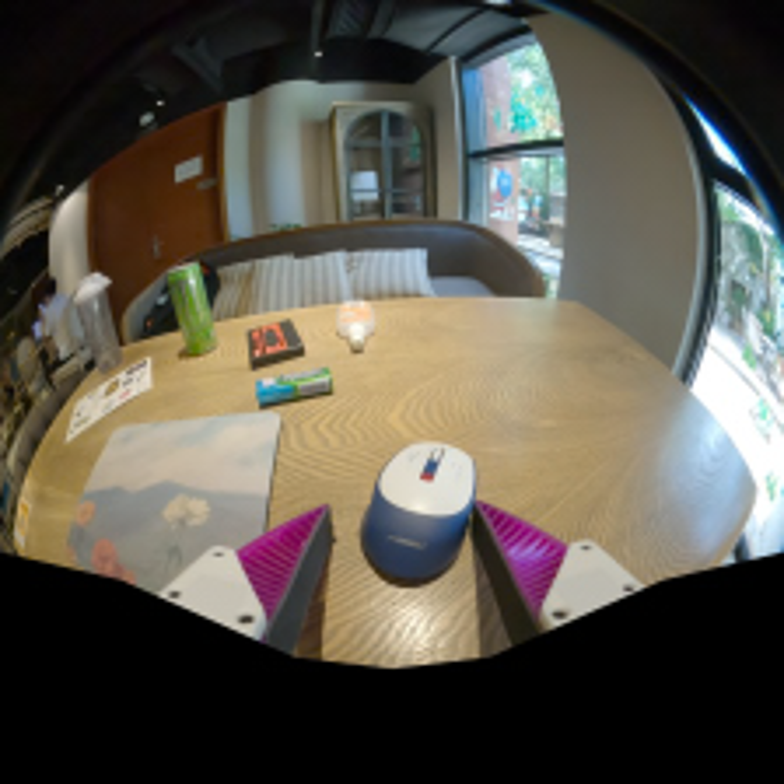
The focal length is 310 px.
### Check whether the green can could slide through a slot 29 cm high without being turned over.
yes

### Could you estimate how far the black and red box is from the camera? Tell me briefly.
About 41.8 cm from the camera.

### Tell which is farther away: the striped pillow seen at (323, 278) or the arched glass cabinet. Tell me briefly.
The arched glass cabinet lies farther out.

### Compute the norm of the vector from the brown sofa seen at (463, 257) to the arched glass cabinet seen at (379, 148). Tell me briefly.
Around 156.1 cm, point to point.

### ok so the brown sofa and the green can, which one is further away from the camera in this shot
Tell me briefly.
The brown sofa is more distant.

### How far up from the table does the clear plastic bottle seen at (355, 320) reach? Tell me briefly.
It stands 2.5 cm high.

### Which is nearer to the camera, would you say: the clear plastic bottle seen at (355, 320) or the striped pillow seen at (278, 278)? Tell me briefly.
The clear plastic bottle is nearer.

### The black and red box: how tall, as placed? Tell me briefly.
It stands 1.8 cm high.

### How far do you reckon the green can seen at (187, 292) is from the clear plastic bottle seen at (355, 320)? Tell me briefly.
Approximately 27.6 cm.

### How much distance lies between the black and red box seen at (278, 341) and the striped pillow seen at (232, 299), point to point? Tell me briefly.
About 102.7 cm, straight-line.

